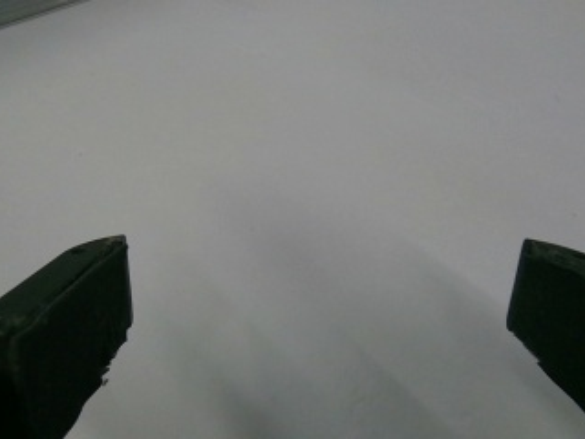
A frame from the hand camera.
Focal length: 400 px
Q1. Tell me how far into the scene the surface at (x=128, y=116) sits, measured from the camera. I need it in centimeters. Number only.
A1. 21.4

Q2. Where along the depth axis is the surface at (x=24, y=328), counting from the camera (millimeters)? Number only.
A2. 54

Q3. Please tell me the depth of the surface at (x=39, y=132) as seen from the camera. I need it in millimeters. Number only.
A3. 205

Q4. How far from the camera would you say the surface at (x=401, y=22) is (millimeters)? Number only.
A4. 279

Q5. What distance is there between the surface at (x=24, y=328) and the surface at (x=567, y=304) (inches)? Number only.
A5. 3.6

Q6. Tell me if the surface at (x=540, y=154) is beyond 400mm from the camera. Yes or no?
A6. No

